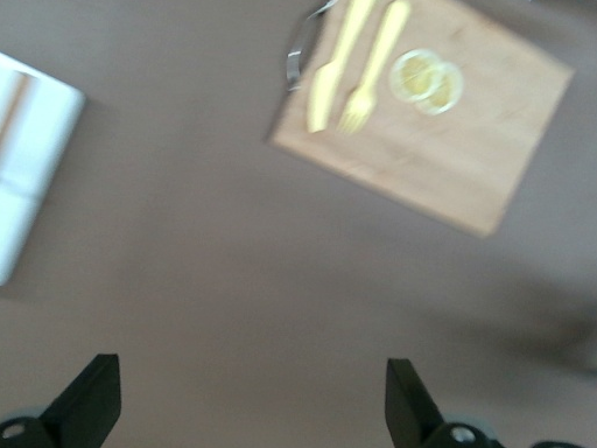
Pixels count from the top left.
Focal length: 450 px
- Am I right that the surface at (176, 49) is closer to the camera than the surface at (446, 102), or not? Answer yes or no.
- Yes
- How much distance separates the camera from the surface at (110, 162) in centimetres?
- 49.5 centimeters
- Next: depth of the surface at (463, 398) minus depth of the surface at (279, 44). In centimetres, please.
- 19.1 centimeters
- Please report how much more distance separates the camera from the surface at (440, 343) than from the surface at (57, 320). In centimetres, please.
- 14.0 centimeters
